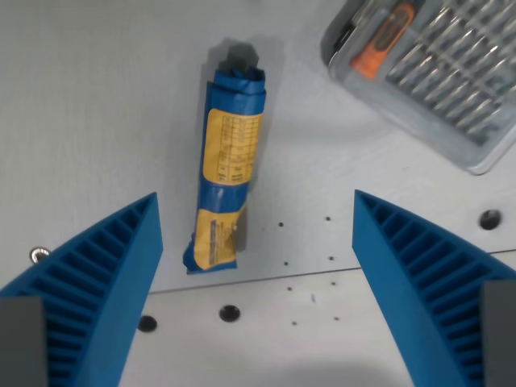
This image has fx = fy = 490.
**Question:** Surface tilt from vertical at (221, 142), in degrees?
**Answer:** 75°

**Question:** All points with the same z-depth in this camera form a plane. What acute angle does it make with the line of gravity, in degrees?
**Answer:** 65°

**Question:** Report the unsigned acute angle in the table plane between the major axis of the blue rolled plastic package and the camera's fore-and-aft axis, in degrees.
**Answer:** 12°

